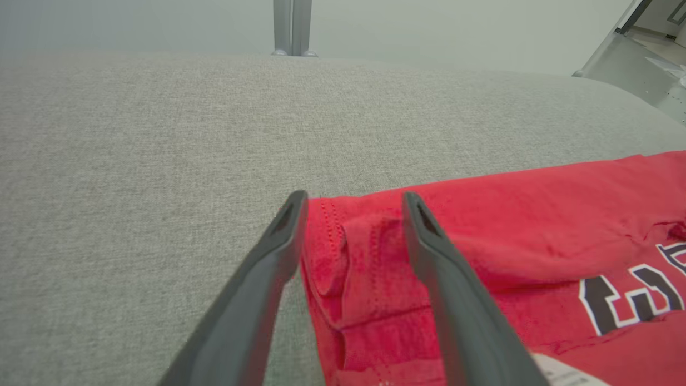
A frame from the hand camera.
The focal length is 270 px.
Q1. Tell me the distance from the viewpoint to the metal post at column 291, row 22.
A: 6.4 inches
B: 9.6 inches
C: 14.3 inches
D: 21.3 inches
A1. D

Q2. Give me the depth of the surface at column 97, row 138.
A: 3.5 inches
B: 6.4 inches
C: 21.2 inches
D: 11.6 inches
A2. B

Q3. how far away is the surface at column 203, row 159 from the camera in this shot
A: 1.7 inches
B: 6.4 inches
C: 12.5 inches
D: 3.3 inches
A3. B

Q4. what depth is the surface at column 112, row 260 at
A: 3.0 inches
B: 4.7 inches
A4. B

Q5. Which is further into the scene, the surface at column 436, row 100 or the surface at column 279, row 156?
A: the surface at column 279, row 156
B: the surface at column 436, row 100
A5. B

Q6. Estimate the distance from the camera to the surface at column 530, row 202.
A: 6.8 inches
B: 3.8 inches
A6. A

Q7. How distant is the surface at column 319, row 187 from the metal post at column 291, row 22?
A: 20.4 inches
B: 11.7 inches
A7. A

